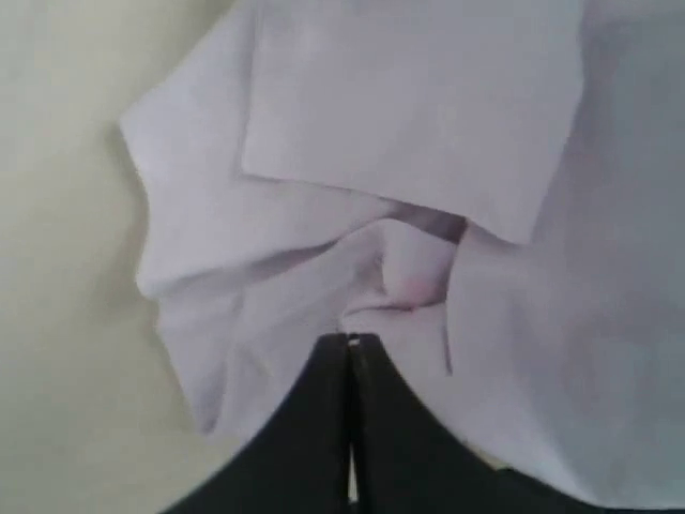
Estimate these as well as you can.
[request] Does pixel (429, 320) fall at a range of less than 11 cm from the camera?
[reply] no
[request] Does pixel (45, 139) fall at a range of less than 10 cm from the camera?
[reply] no
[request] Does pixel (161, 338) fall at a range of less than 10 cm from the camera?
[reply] no
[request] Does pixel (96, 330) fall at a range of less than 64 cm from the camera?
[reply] yes
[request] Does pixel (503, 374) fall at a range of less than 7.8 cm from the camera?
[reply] no
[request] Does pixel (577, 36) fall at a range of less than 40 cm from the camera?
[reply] yes
